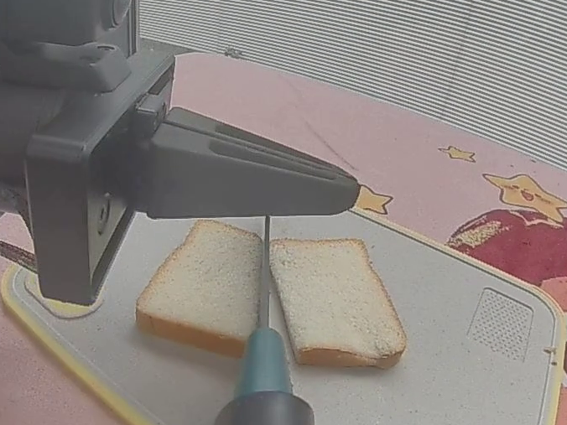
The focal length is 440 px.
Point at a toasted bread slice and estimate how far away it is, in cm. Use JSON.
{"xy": [202, 287], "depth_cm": 19.8}
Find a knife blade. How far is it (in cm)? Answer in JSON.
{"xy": [265, 268], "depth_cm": 20.8}
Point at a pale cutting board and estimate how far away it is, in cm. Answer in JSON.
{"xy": [465, 387], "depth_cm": 17.8}
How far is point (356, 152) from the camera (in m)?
0.38
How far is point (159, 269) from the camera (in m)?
0.20
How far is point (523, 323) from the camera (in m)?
0.21
